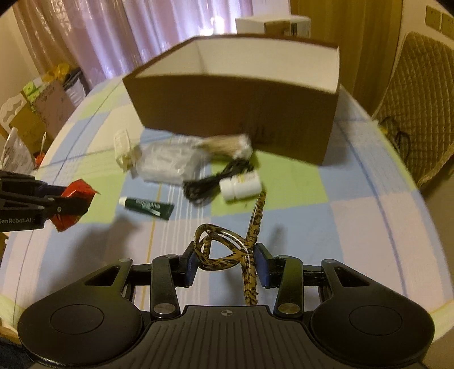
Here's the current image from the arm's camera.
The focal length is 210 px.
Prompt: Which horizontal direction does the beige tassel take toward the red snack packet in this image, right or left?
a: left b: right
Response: a

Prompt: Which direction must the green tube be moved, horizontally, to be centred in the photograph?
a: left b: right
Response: b

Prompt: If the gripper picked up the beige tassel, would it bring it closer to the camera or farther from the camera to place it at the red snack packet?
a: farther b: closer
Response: b

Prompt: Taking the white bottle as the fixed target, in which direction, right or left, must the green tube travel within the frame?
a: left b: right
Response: b

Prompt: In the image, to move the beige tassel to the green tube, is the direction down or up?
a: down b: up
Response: a

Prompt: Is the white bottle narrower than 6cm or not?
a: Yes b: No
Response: a

